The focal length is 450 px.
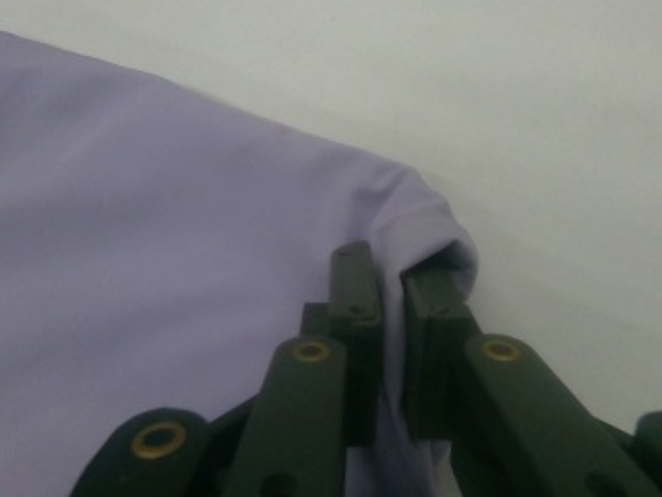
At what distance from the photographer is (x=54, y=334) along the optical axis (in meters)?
0.10

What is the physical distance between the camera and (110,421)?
0.300ft

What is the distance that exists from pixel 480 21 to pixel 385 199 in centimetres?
10.5

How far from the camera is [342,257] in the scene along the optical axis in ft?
0.29

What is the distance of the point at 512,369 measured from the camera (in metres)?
0.06

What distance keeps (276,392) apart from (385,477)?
1.38 inches

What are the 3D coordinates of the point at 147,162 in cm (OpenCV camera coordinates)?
(-4.8, -2.3, 11.9)

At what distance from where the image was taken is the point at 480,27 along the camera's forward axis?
15.9 centimetres

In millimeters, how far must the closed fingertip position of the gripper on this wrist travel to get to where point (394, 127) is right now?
58

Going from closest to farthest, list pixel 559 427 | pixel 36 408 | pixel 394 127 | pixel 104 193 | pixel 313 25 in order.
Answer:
pixel 559 427, pixel 36 408, pixel 104 193, pixel 394 127, pixel 313 25

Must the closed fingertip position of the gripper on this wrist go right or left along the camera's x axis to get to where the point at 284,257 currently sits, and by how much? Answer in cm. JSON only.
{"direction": "left", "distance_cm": 2.1}

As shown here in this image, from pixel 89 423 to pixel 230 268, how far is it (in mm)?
42

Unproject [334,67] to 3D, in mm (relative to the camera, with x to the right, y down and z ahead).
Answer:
(1, -66, 163)

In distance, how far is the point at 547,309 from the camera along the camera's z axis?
0.376 ft

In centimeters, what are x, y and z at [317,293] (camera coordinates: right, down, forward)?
(-0.3, 0.9, 9.4)

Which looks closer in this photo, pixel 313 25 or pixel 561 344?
pixel 561 344

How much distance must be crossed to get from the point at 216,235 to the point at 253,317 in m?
0.02

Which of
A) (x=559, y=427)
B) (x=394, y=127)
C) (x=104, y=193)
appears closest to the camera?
(x=559, y=427)

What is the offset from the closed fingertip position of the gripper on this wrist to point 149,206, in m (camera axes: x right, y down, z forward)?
(-0.056, -0.017, 0.001)

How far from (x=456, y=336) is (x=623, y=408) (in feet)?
0.20

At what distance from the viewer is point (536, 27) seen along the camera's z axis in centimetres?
15.5

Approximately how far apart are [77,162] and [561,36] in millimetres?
159

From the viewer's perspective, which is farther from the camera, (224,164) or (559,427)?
(224,164)

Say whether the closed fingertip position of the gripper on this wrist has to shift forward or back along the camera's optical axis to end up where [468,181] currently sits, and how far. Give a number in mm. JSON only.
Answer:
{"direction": "forward", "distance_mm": 22}

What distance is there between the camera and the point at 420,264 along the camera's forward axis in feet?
0.28

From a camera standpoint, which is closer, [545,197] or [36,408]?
[36,408]

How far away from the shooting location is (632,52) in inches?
5.67
